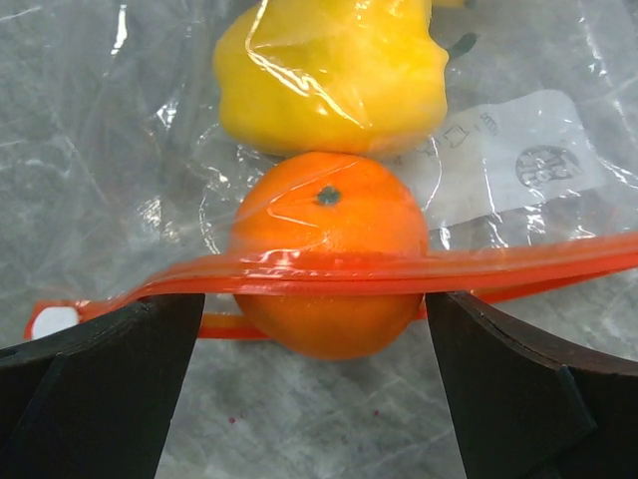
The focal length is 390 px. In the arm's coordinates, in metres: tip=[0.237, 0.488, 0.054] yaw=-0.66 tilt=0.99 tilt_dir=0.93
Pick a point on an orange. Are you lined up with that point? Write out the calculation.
Orange: pixel (320, 202)
Spot straight below the gripper: (313, 286)
Gap right in the picture ≈ 0.004 m
Gap up in the picture ≈ 0.027 m
Picture right, in the arm's axes = (cos(yaw), sin(yaw)) = (cos(-0.66), sin(-0.66)) = (0.790, -0.613)
Picture up, in the arm's axes = (-sin(yaw), cos(yaw)) = (0.613, 0.790)
Move = gap right · picture right + gap up · picture up = 0.004 · (0.790, -0.613) + 0.027 · (0.613, 0.790) = (0.020, 0.019) m
Target = tip + move = (0.237, 0.488) + (0.020, 0.019) = (0.257, 0.507) m
Distance to move = √(0.020² + 0.019²) = 0.028 m
Lined up (within 0.02 m)? 0.028 ≥ 0.02, so no
